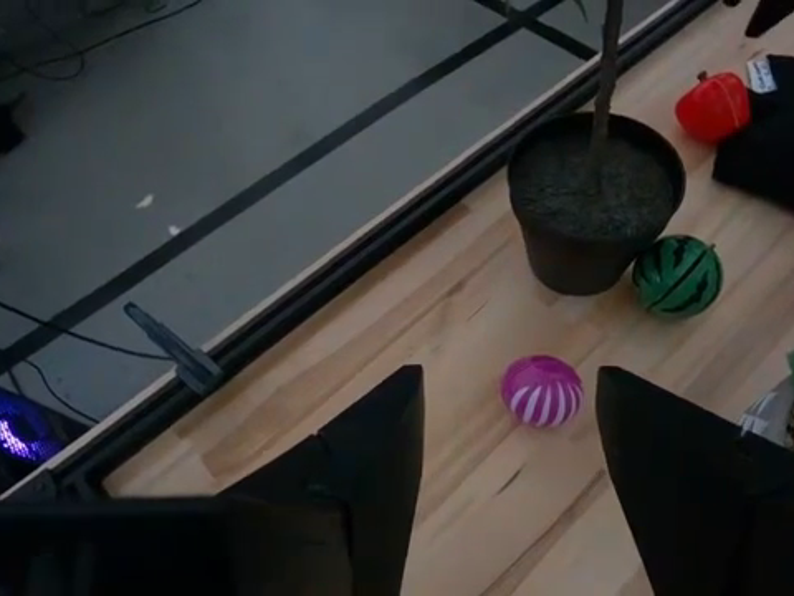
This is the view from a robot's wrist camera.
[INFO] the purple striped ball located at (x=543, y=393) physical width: 5.4 cm
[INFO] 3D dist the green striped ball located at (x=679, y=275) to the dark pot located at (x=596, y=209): 7.4 cm
